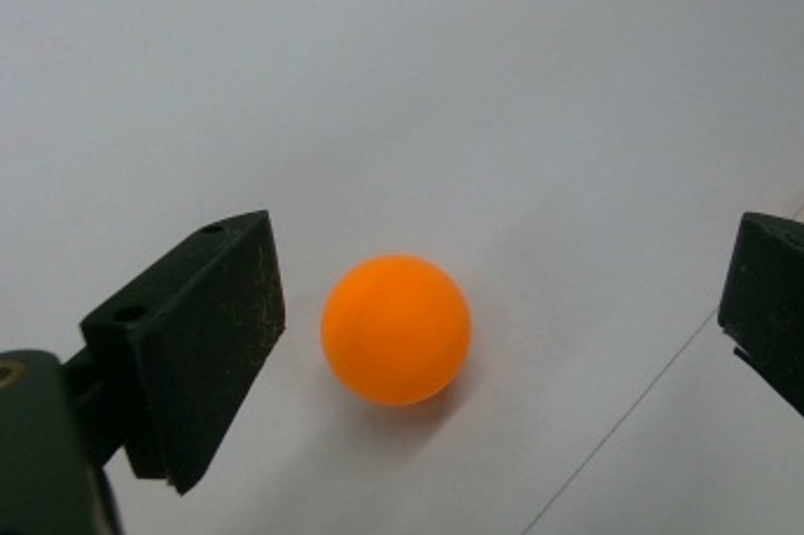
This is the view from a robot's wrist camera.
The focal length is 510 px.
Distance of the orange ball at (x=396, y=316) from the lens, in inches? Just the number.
4.9

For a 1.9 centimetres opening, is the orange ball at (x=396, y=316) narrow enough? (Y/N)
N

